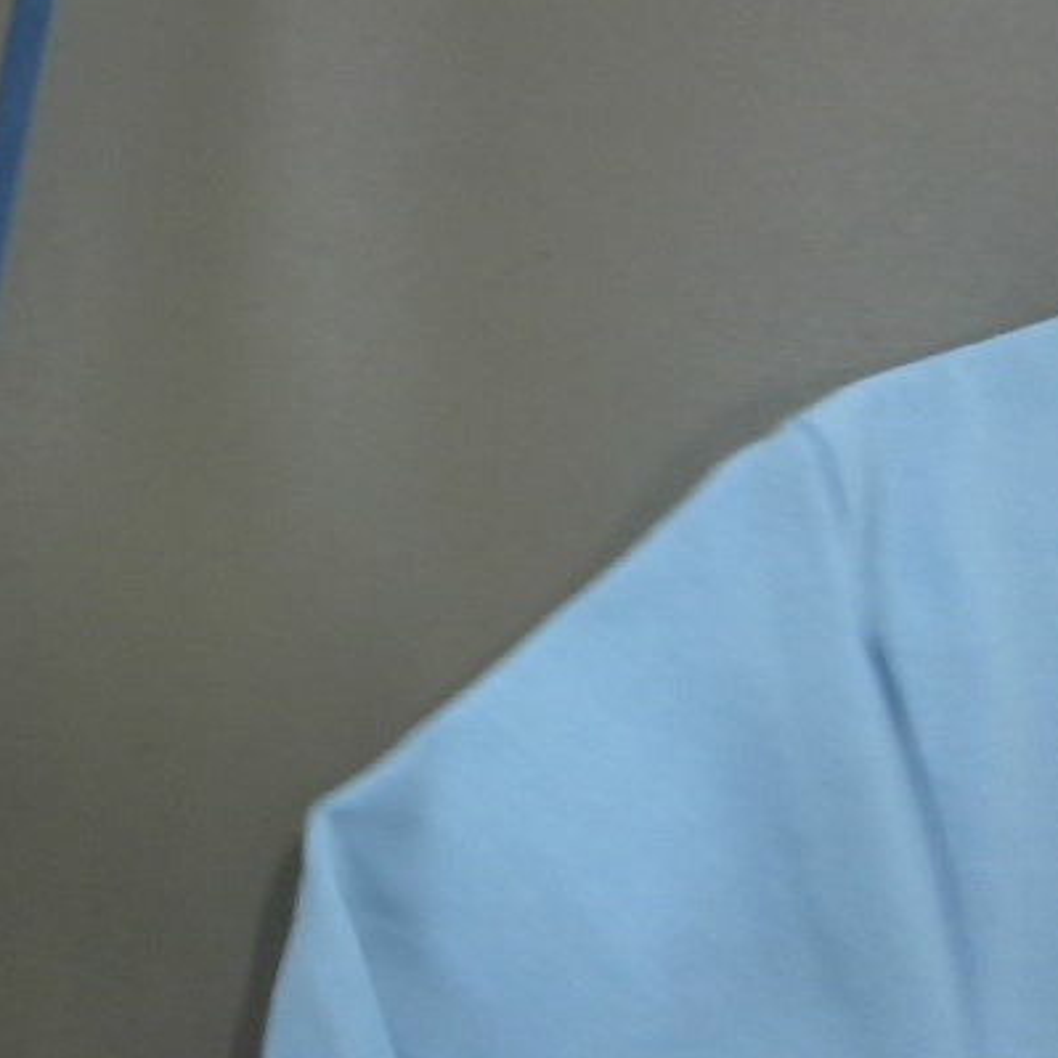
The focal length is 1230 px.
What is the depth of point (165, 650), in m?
0.232
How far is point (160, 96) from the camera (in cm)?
28.3
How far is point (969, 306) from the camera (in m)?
0.264
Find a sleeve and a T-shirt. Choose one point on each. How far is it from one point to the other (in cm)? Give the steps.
Sleeve: pixel (627, 934), depth: about 21.2 cm
T-shirt: pixel (804, 871), depth: about 21.7 cm
Gap across the image: about 3.4 cm
Depth gap = 21.7 - 21.2 = 0.5 cm
Straight-line distance = sqrt(gap across the image^2 + depth gap^2) = sqrt(3.4^2 + 0.5^2) = 3.4 cm
